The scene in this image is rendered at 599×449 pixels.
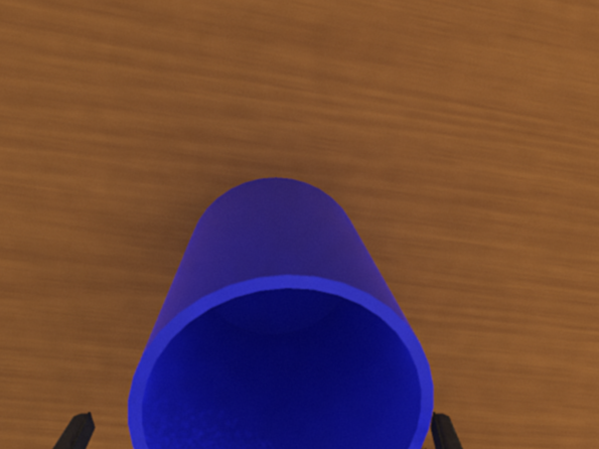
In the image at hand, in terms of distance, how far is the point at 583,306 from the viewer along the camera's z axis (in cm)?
22.6

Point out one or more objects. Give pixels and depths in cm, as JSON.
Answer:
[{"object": "mug", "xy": [279, 342], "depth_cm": 20.7}]

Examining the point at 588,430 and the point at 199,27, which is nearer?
the point at 199,27

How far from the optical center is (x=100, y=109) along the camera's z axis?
0.608ft

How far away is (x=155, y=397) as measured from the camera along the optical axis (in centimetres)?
12.7

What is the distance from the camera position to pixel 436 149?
7.81 inches

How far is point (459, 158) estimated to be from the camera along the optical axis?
0.200m

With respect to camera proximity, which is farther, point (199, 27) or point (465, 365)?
point (465, 365)

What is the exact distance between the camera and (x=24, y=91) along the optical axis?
0.182 m

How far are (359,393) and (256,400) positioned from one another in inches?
1.45

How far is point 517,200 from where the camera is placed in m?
0.208

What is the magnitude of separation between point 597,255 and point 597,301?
0.077 ft

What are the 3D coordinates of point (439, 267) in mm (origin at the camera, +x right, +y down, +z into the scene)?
(61, 19, 214)

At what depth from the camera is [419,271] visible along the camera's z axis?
8.43 inches

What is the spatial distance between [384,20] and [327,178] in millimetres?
63

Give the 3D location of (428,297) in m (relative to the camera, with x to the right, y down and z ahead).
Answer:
(0.057, 0.032, 0.218)

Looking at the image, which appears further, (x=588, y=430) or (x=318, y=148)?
(x=588, y=430)

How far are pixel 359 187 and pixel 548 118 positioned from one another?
8.1 centimetres
